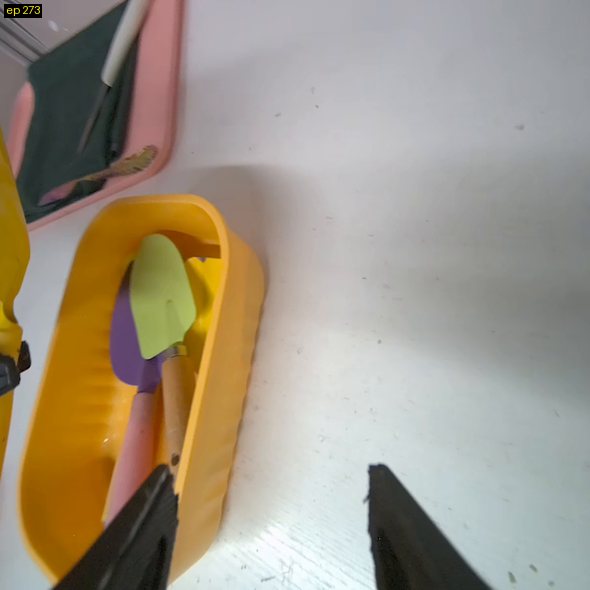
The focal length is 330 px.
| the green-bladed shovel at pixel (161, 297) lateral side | Left. |
